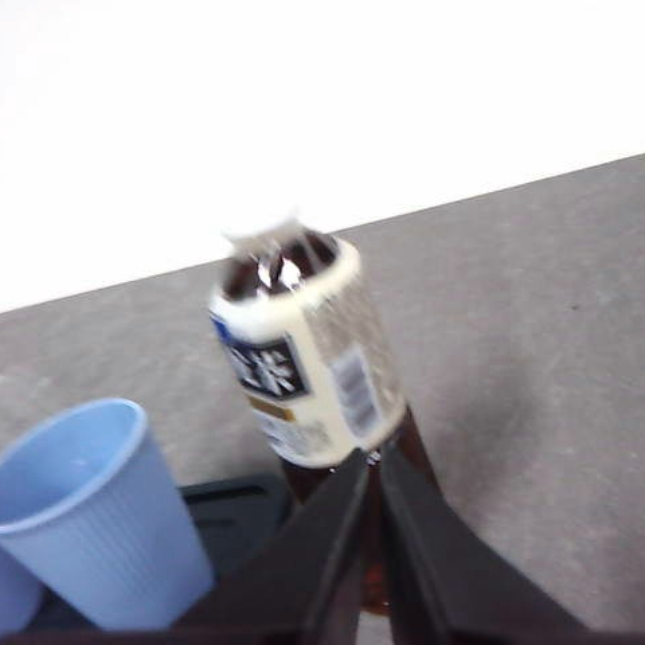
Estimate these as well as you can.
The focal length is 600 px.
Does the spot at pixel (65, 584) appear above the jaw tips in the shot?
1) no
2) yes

1

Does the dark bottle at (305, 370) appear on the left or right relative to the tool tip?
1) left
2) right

1

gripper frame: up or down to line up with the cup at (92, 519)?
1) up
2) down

2

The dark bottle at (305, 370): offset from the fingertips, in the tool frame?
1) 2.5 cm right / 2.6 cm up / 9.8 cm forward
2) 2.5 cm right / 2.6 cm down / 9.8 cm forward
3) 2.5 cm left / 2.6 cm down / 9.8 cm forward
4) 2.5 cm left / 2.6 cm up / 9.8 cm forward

3

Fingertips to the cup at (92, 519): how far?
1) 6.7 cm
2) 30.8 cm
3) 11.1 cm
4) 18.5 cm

4

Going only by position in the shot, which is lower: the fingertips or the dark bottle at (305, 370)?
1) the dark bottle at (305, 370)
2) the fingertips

2

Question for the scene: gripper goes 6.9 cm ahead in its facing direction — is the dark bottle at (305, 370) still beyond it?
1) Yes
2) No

1

